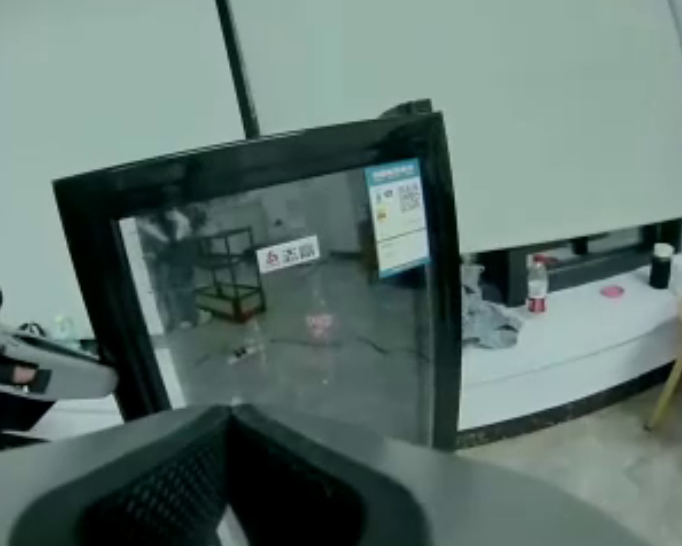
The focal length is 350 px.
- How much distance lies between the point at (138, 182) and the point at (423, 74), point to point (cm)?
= 103.5
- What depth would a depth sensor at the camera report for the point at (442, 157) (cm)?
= 36.5
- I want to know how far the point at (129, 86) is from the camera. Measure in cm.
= 87.9
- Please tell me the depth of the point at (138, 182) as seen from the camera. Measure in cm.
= 21.9
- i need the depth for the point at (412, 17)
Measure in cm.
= 94.1
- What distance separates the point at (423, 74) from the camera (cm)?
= 99.9
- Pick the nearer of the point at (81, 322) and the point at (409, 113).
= point at (409, 113)
